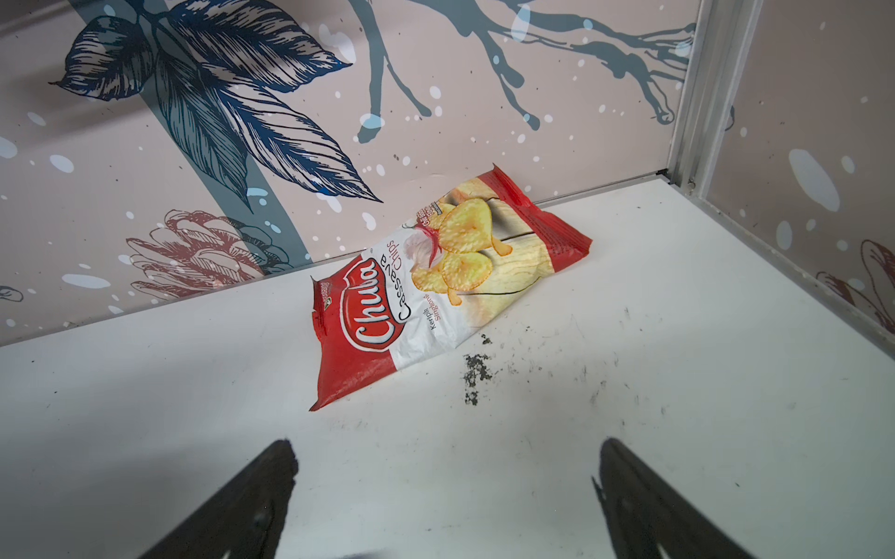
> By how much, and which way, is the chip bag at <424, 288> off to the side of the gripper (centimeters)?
left by 1.8
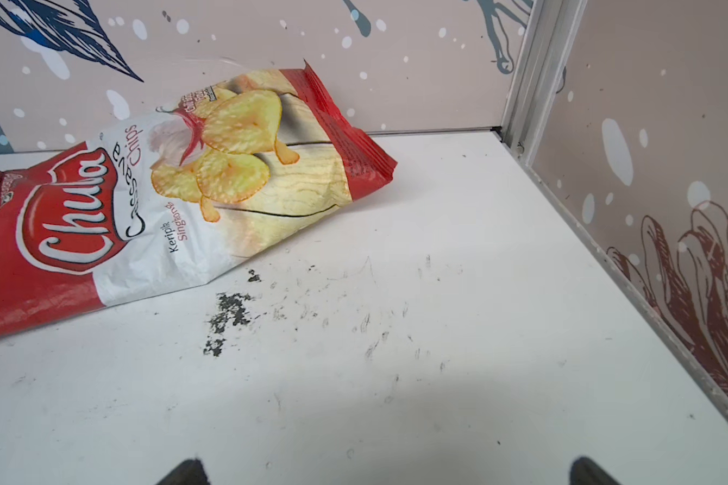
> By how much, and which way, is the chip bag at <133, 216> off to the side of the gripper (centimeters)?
left by 17.5
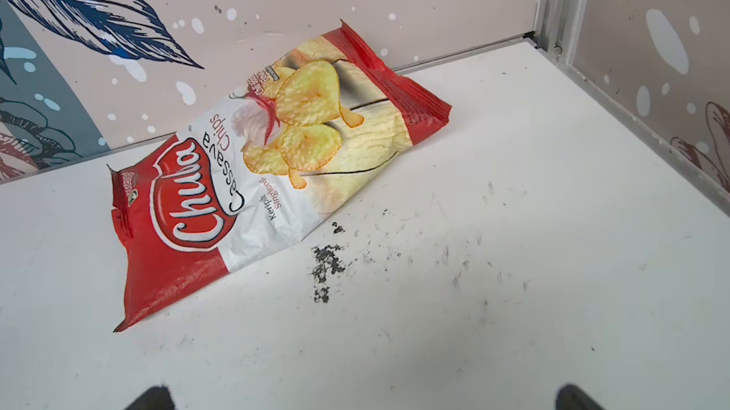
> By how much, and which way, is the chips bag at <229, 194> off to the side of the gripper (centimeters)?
left by 10.7
